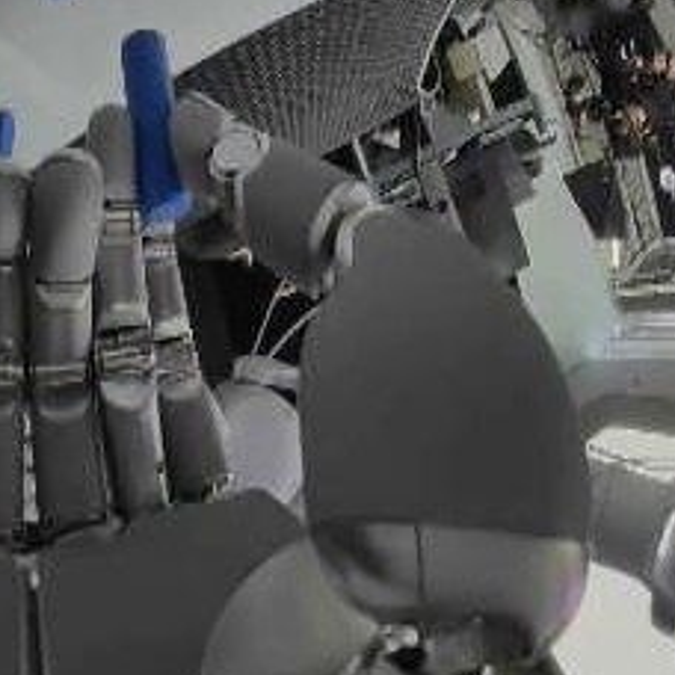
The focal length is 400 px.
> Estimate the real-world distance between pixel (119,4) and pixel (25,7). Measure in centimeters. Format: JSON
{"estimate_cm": 4.4}
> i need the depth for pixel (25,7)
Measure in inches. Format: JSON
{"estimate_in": 3.7}
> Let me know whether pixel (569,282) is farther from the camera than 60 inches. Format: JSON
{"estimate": true}
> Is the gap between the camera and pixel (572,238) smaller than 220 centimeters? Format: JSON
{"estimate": false}
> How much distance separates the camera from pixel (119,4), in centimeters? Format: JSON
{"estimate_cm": 12.8}
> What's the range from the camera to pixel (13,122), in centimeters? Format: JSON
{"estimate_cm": 13.7}
